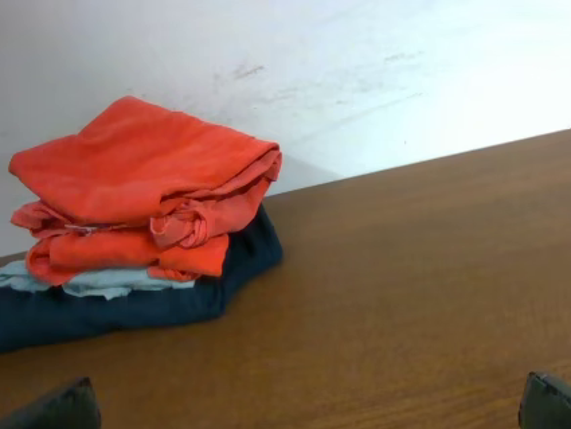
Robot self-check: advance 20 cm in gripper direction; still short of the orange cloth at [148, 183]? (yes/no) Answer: Yes.
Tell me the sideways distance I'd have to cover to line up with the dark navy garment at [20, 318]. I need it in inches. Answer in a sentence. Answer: The arm's lateral step to align the jaws with the dark navy garment at [20, 318] is 11.0 in to the left.
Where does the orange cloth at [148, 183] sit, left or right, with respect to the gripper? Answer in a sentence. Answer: With respect to the fingers, the orange cloth at [148, 183] is located on the left.
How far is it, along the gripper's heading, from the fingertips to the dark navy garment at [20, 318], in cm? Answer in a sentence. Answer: Looking down the gripper's axis, the fingertips are behind the dark navy garment at [20, 318] by 26.9 cm.
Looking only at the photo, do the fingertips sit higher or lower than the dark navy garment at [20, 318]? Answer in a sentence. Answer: The fingertips are lower in the photo.
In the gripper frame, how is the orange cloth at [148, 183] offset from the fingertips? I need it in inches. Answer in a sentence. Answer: The gripper should go 5.5 in to the left, 1.8 in down and 11.1 in forward.
